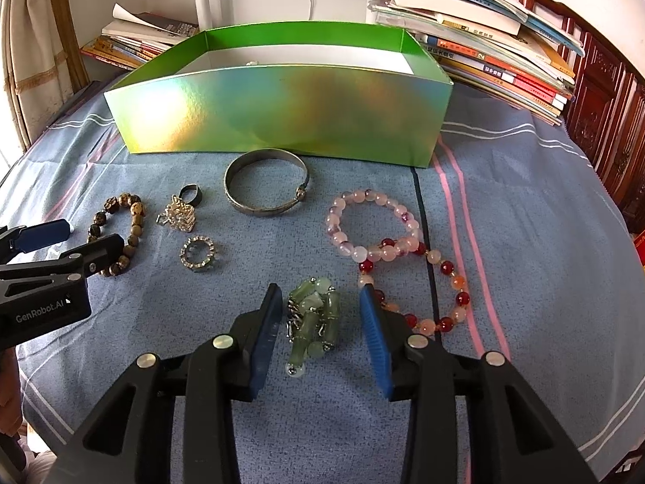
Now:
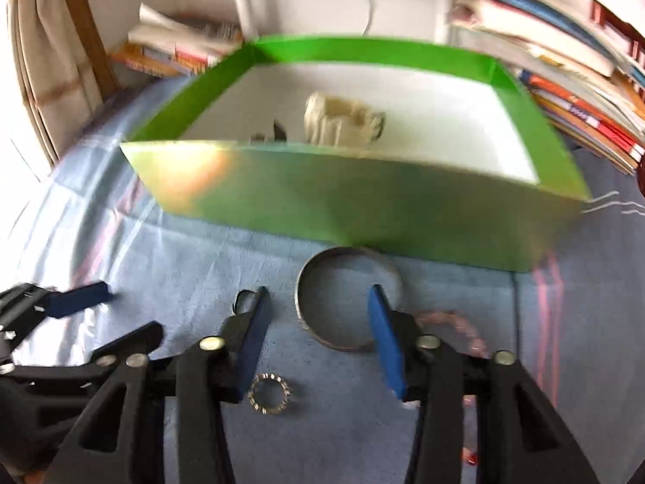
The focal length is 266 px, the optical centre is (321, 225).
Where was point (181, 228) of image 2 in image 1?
[141, 161]
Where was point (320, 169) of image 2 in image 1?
[242, 79]
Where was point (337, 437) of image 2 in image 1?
[255, 288]
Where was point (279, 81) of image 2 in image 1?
[227, 61]
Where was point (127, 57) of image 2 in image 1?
[98, 51]
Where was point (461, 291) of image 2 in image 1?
[363, 176]
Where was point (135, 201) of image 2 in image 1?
[104, 153]
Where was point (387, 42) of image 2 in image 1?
[313, 23]
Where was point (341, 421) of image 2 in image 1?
[259, 273]
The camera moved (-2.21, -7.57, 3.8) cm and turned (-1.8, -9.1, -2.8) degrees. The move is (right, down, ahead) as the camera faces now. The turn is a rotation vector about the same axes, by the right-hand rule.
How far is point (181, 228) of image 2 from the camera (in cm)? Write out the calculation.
In image 1: (141, 161)
Lens distortion: too large to triangulate
Estimated depth ≈ 18.4 cm
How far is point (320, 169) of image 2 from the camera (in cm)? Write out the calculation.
In image 1: (242, 79)
Lens distortion: too large to triangulate
Estimated depth ≈ 11.2 cm
